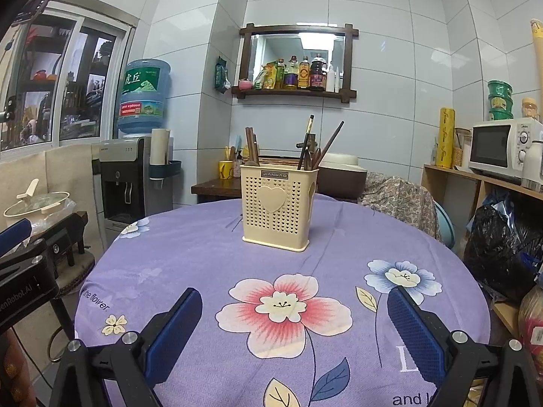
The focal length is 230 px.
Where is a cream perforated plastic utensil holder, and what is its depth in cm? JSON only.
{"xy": [276, 194], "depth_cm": 42.0}
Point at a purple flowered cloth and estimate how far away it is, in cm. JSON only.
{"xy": [295, 362], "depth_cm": 19.9}
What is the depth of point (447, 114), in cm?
100.2
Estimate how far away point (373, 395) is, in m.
0.16
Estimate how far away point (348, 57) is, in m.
1.15
